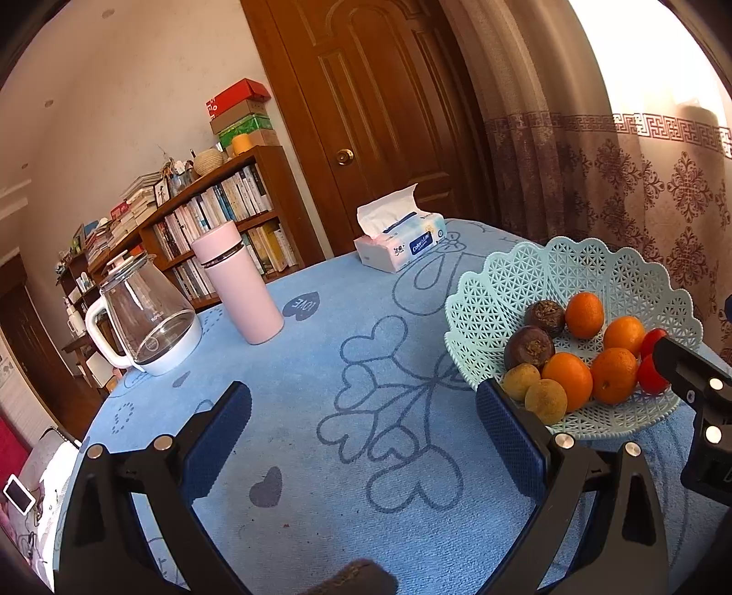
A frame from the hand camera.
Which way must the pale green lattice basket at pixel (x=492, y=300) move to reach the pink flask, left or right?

left

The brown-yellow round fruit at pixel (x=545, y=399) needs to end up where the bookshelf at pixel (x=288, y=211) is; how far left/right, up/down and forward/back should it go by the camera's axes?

left 402 millimeters; up 414 millimeters; forward 921 millimeters

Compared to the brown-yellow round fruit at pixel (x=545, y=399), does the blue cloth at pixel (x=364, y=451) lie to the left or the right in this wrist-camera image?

left

